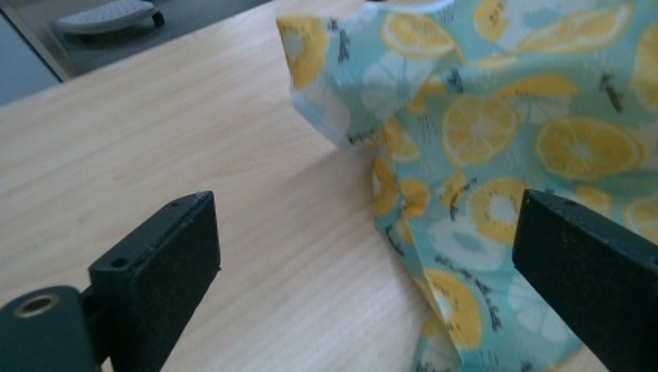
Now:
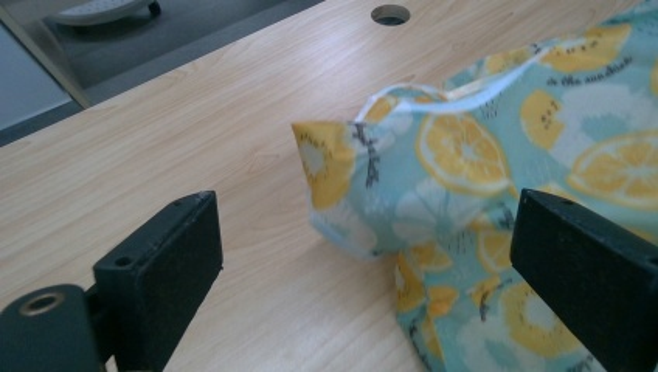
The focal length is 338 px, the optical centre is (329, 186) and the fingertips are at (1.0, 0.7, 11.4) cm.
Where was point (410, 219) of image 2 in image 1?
[375, 86]
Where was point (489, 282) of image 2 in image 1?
[456, 182]
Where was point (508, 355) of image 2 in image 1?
[473, 243]
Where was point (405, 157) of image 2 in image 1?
[371, 38]
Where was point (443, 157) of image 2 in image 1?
[401, 35]
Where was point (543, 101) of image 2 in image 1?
[492, 4]
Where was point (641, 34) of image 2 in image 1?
out of view
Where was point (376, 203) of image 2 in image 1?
[346, 76]
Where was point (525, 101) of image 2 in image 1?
[477, 6]
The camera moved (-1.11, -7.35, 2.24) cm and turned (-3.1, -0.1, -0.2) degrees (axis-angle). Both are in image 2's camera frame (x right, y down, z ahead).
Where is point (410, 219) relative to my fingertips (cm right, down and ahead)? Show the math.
In image 1: (375, 86)
Lens distortion: small
Without the rotation = (375, 86) rotated by (3.1, 0.1, 0.2) degrees = (377, 66)
Disparity in y = 66 - 219 = -153 px
Pixels from centre = 66 - 186 = -120 px
Depth = (focal length · move down - pixels from centre · move ahead) / disparity = (338 · (-7.35) - (-120) · 2.24) / (-153) = (-2484.3 - (-268.8)) / (-153) = -2215.5 / (-153) = 14.5 cm
Right of the camera = (x - centre x) · depth / focal length = (410 - 329) · 14.5 / 338 = 3.5 cm
Down from the camera = (y - centre y) · depth / focal length = (219 - 186) · 14.5 / 338 = 1.4 cm
Offset = (right, down, depth) - fingertips = (3.5, 1.4, 14.5) - (1.0, 0.7, 11.4) = (2.5, 0.7, 3.1) cm
Would closing now pinch that exact spot? no
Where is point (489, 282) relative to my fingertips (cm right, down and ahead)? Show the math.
In image 1: (456, 182)
Lens distortion: small
Without the rotation = (456, 182) rotated by (3.1, 0.1, 0.2) degrees = (457, 164)
Disparity in y = 164 - 282 = -118 px
Pixels from centre = 164 - 186 = -22 px
Depth = (focal length · move down - pixels from centre · move ahead) / disparity = (338 · (-7.35) - (-22) · 2.24) / (-118) = (-2484.3 - (-49.28)) / (-118) = -2435.02 / (-118) = 20.6 cm
Right of the camera = (x - centre x) · depth / focal length = (489 - 329) · 20.6 / 338 = 9.8 cm
Down from the camera = (y - centre y) · depth / focal length = (282 - 186) · 20.6 / 338 = 5.9 cm
Offset = (right, down, depth) - fingertips = (9.8, 5.9, 20.6) - (1.0, 0.7, 11.4) = (8.8, 5.2, 9.2) cm
Would closing now pinch that exact spot? no
